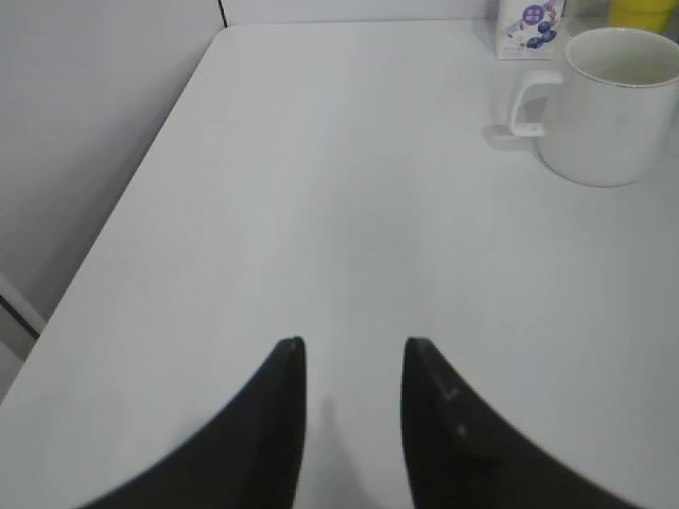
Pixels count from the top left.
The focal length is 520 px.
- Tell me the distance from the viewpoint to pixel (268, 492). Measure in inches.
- 3.0 in
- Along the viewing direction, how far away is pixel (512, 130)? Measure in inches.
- 16.5 in
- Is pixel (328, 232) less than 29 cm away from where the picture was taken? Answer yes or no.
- no
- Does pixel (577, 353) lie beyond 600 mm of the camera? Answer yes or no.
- no
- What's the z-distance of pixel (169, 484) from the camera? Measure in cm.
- 6.6 cm
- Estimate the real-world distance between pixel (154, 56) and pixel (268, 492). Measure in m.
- 0.519 m
